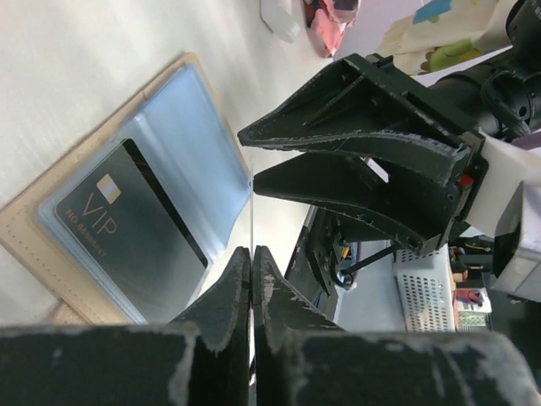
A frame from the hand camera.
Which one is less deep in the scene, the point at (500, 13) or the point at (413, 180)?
The point at (413, 180)
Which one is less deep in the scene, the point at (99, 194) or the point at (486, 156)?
The point at (99, 194)
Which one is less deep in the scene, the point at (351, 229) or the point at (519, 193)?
The point at (519, 193)
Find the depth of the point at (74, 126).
6.3 inches
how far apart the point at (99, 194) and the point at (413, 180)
6.8 inches
